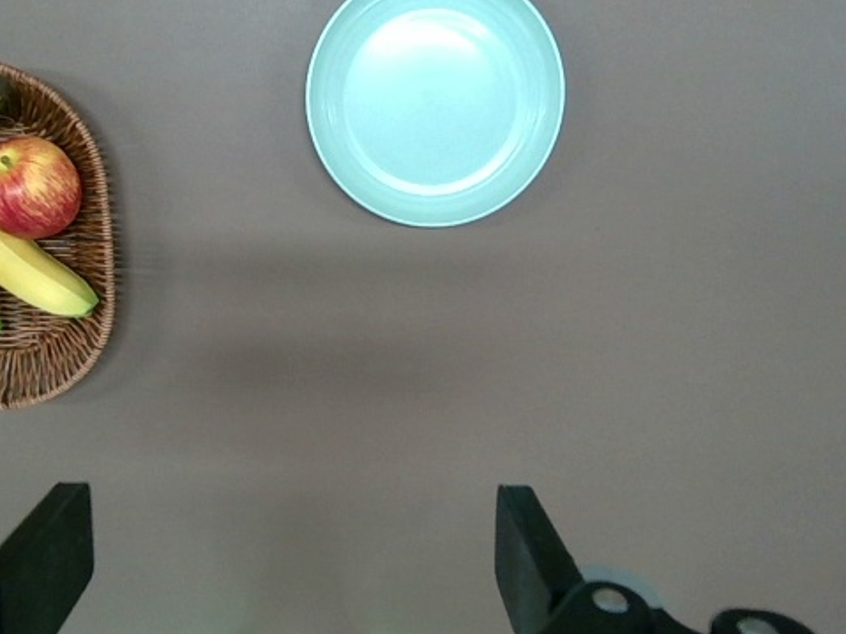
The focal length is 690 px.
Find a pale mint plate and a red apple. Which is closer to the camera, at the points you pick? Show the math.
Pale mint plate: pixel (437, 78), depth ≈ 53.6 cm
Red apple: pixel (22, 184), depth ≈ 48.6 cm
Depths: 48.6 < 53.6
Closer: red apple
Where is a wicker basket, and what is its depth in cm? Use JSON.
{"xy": [41, 355], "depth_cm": 56.8}
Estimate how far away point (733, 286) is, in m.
0.58
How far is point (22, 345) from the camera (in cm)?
57.1
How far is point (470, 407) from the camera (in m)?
0.60
